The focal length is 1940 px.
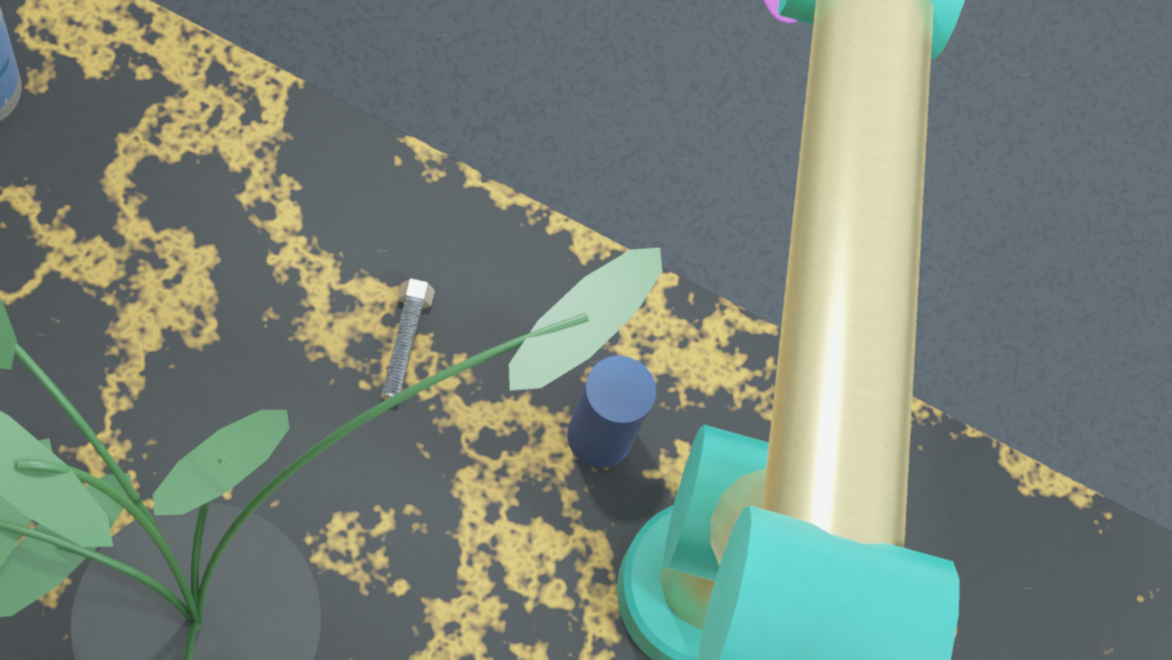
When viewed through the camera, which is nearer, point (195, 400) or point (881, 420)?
point (881, 420)

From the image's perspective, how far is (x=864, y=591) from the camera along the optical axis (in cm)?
74.7

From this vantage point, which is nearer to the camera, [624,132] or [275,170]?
[275,170]

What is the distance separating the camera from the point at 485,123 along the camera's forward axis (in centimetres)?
220.1

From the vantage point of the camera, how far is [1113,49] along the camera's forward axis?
2.350 m

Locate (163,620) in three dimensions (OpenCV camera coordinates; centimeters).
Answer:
(-22.3, 15.3, 102.4)

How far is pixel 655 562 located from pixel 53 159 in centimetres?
46.0

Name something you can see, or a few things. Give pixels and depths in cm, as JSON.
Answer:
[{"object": "cylinder", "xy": [611, 411], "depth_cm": 112.9}]

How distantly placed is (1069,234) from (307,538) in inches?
52.18

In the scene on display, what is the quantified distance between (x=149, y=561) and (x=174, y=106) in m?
0.352

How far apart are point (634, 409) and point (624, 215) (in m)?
1.066

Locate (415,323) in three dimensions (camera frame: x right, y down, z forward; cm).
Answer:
(-10.7, -0.4, 121.5)

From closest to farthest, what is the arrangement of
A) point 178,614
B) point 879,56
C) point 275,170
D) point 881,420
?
1. point 881,420
2. point 879,56
3. point 178,614
4. point 275,170

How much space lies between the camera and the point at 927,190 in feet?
7.370

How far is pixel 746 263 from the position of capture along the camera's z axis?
2.182 m

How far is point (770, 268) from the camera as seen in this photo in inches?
85.97

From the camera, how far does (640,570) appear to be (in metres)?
1.153

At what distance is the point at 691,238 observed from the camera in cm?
218.4
